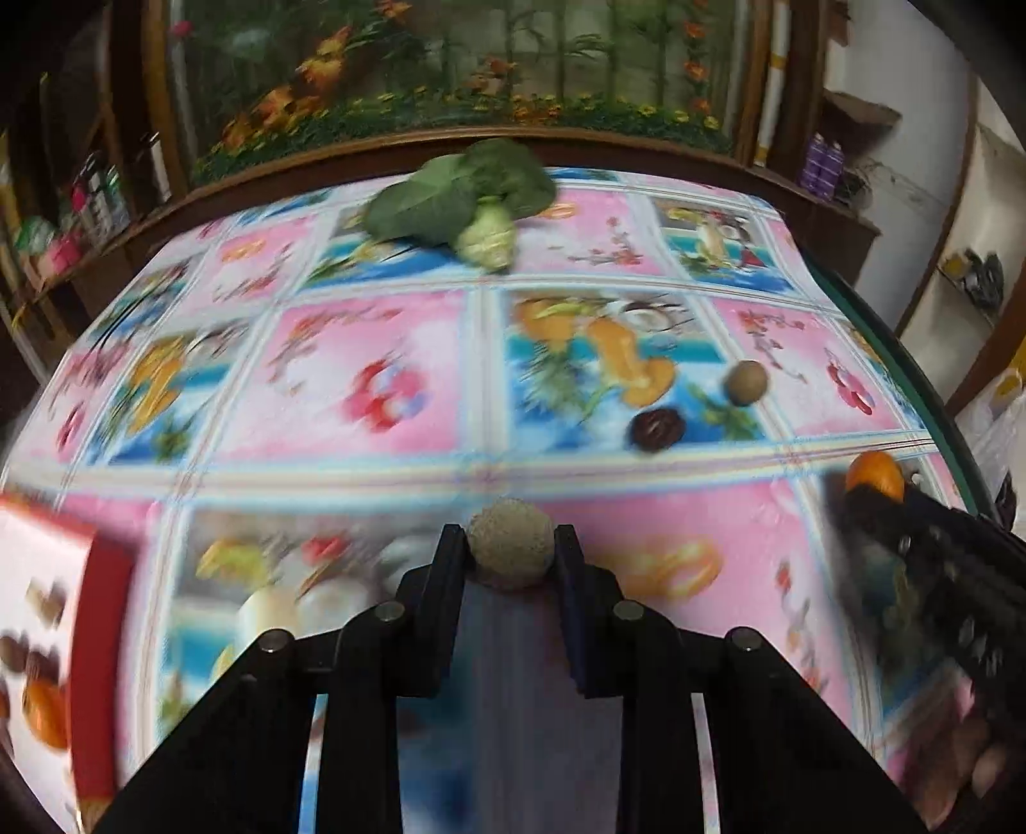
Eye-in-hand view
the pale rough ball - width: 0.024 m
